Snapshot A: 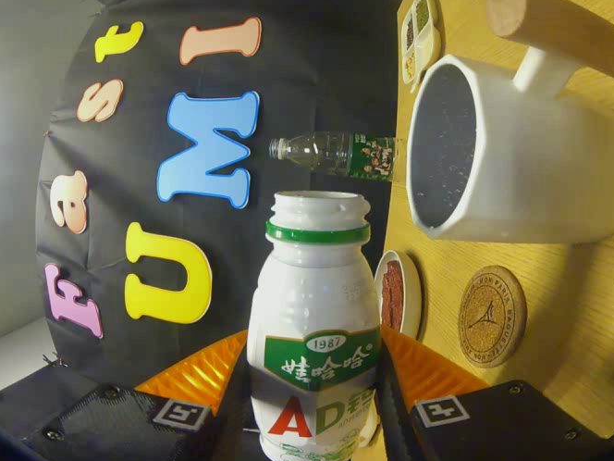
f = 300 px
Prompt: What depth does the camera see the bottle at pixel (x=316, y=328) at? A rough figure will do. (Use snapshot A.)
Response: 10 cm from the camera.

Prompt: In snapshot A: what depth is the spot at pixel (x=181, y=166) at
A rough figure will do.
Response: Close to 70 cm.

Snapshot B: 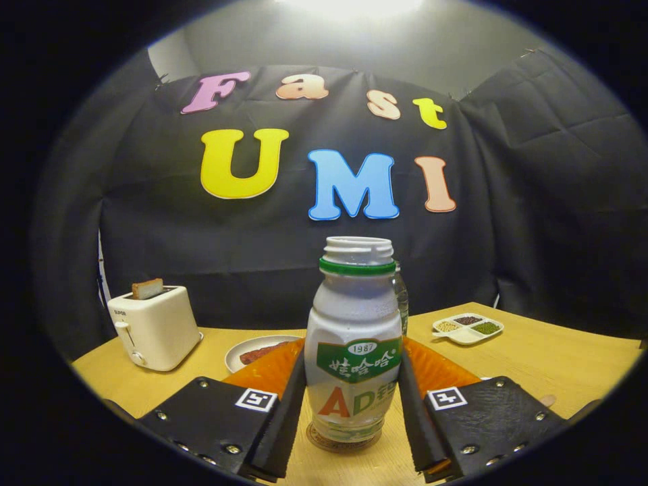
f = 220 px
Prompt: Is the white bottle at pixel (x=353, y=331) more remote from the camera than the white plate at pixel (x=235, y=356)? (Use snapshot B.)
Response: no

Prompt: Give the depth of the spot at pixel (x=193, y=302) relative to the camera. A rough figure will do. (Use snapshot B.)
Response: 56 cm from the camera.

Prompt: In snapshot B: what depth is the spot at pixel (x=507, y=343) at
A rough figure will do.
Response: Approximately 27 cm.

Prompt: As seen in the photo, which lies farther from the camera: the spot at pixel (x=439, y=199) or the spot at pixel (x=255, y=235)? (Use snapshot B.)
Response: The spot at pixel (x=439, y=199) is further away.

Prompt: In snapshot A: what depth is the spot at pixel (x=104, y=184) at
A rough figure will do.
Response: It's 72 cm away.

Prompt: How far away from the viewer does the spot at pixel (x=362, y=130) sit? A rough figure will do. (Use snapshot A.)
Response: Maybe 67 cm.

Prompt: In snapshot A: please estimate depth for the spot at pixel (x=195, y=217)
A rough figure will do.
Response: Its depth is about 72 cm.

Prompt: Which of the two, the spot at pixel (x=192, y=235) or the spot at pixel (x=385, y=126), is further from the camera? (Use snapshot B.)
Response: The spot at pixel (x=385, y=126), by depth.

